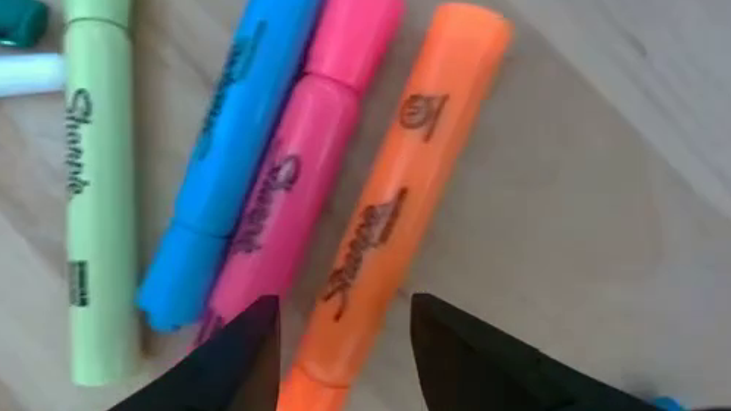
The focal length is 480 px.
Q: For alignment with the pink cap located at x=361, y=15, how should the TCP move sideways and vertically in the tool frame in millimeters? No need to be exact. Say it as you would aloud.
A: right: five millimetres; up: sixty-four millimetres
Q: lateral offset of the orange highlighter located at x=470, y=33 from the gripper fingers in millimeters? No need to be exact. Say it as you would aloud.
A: right: twenty-nine millimetres
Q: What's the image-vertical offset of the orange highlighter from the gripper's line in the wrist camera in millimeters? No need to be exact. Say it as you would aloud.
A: up: sixty millimetres
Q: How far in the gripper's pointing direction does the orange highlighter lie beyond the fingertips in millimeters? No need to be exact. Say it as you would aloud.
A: eighteen millimetres
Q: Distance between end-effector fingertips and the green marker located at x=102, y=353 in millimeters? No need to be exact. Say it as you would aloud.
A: sixty-six millimetres
